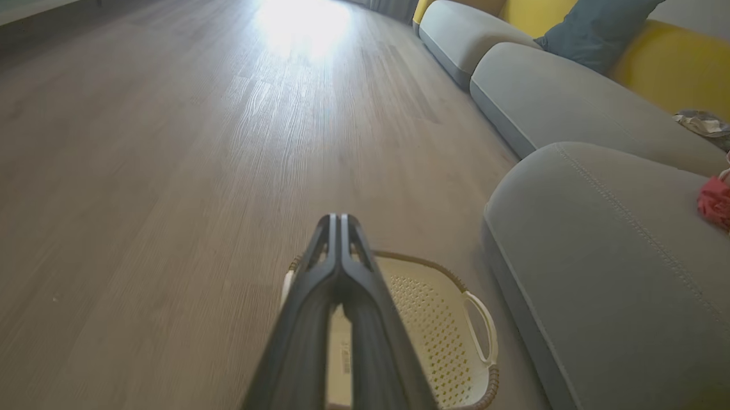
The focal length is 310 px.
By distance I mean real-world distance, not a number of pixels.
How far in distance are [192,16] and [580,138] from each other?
1847mm

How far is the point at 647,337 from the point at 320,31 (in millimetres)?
2121

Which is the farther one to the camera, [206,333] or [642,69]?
[642,69]

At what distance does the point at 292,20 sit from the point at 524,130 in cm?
161.2

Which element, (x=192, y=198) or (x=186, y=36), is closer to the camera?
(x=192, y=198)

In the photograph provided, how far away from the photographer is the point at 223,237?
63.1cm

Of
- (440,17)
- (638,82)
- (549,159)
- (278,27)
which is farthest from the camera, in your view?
(440,17)

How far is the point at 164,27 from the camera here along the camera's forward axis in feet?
4.328

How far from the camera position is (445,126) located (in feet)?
4.531

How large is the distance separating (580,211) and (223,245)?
65.0 cm

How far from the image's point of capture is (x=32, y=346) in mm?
405

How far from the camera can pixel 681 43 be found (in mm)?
1255

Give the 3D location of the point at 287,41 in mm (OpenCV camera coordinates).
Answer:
(-425, -899, 1640)

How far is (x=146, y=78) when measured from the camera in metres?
0.971

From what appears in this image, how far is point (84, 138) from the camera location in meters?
0.705

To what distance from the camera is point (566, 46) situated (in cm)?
160.9

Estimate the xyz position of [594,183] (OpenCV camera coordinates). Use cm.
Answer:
(38.3, -3.6, 53.7)

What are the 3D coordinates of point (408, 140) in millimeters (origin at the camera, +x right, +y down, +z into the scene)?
(162, -245, 1189)

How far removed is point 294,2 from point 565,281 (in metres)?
2.714

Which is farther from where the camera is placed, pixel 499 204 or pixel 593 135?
pixel 593 135

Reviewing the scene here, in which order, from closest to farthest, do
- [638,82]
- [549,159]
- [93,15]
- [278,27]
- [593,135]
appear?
1. [549,159]
2. [593,135]
3. [93,15]
4. [638,82]
5. [278,27]

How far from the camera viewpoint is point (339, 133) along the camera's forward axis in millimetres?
1074

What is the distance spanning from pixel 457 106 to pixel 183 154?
1.310 meters
